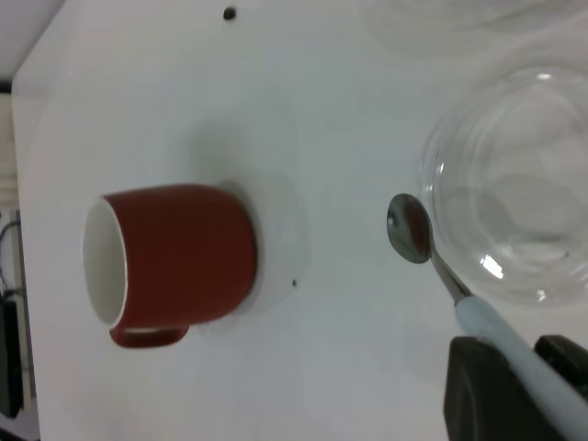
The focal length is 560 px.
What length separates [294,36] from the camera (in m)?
0.316

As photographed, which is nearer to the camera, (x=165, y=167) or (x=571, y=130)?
(x=571, y=130)

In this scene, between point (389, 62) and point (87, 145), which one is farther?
point (87, 145)

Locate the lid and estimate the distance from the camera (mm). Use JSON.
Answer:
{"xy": [514, 193], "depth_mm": 217}

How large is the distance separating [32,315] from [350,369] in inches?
26.35

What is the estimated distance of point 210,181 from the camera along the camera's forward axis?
39.8cm

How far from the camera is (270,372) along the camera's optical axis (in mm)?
352

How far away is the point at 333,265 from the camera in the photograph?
0.987 feet

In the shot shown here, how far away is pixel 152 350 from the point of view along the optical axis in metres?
0.493

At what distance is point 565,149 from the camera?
7.92 inches

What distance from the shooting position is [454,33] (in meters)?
0.235

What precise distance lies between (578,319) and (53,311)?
67.2 cm

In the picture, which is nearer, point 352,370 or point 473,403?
point 473,403

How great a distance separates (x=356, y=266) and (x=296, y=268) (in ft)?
0.165

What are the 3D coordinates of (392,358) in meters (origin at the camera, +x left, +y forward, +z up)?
(-0.050, 0.271, -0.065)

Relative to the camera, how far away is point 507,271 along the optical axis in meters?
0.221

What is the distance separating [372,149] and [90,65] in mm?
406

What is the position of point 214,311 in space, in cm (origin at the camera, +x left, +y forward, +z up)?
(4.6, 34.7, -5.4)
